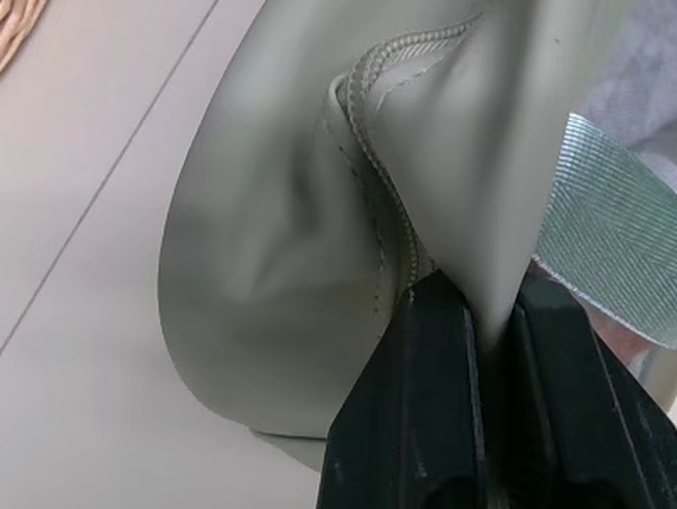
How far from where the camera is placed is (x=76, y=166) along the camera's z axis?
1.017 feet

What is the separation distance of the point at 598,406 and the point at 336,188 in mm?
50

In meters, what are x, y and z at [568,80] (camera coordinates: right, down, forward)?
(0.027, -0.021, 0.076)

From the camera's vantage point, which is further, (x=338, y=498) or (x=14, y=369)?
(x=14, y=369)

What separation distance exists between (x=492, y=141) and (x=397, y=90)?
0.02m

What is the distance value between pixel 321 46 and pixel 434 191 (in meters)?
0.04

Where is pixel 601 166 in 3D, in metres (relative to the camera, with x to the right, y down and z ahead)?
(0.037, -0.013, 0.092)

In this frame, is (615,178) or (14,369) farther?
(14,369)

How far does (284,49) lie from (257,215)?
0.03m

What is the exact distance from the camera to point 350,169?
97 millimetres

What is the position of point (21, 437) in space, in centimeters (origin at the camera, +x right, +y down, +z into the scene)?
(-11.5, 6.7, 25.8)

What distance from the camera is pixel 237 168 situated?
0.10 meters

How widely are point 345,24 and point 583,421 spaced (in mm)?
69

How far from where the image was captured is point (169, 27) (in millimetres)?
332

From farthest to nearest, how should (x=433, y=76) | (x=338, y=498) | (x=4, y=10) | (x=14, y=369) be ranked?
(x=4, y=10) > (x=14, y=369) > (x=433, y=76) > (x=338, y=498)

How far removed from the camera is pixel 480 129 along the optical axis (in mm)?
76

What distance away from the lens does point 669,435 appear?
6.2 cm

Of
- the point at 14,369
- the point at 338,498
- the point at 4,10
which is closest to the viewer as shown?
the point at 338,498

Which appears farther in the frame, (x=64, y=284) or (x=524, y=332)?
(x=64, y=284)

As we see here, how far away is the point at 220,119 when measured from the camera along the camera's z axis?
100 mm

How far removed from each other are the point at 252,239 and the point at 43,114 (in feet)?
0.89

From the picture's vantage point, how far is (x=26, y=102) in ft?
1.11

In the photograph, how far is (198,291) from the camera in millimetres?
104
